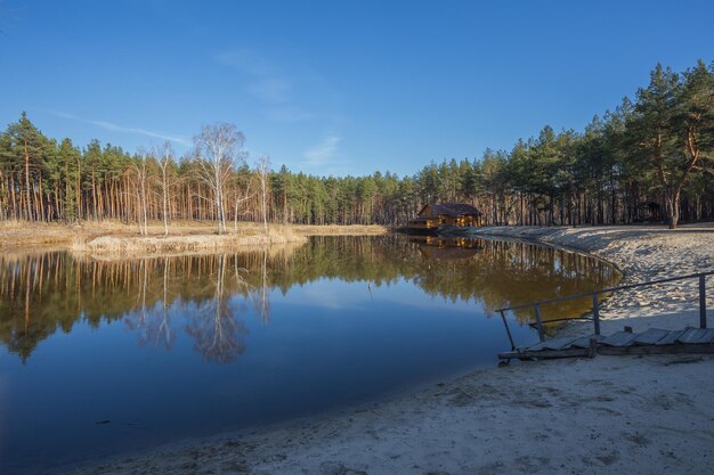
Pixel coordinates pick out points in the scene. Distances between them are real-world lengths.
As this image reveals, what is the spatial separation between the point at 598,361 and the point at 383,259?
26.8 m

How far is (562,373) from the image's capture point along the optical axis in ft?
25.1

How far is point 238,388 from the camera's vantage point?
8438 mm

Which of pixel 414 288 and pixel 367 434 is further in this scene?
pixel 414 288

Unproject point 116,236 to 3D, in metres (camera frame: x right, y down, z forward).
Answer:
(-25.69, -0.12, 42.47)

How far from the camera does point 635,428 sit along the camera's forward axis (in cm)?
504

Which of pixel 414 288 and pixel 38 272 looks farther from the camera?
pixel 38 272

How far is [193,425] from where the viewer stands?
6914 mm

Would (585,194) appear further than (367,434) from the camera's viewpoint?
Yes

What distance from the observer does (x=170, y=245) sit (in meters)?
39.5

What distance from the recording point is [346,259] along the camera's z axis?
3509 cm

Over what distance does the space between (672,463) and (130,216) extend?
77.6 meters

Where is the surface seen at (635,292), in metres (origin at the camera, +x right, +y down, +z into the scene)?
(10.85, 2.13, 15.45)

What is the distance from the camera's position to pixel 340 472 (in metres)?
4.61

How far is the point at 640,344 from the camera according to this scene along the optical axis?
26.4 feet

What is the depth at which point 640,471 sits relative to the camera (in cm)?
410

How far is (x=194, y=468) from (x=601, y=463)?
4907mm

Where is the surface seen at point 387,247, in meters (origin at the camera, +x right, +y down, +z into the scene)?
(3.62, 1.23, 47.53)

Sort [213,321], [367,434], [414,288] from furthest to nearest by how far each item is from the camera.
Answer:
[414,288] → [213,321] → [367,434]

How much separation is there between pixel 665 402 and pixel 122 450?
8.19 m

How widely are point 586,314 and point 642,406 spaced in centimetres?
825

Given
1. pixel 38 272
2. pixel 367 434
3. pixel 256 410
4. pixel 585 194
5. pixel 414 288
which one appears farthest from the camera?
pixel 585 194

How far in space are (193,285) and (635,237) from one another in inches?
1265
